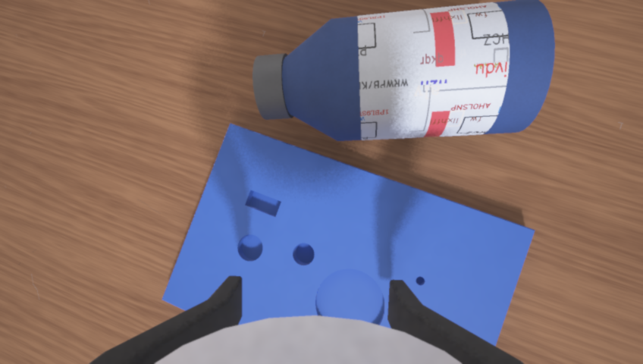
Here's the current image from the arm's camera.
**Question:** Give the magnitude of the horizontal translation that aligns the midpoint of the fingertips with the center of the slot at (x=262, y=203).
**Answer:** approx. 5.3 centimetres

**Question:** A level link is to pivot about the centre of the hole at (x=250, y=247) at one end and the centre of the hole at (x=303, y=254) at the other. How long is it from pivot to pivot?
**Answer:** approx. 2.9 centimetres

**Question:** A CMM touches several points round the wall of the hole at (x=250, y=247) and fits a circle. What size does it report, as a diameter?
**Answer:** approx. 1.4 centimetres

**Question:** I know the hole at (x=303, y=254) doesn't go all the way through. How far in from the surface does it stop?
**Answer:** approx. 0.8 centimetres

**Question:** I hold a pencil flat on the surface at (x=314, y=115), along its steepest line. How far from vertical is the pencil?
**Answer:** approx. 25 deg

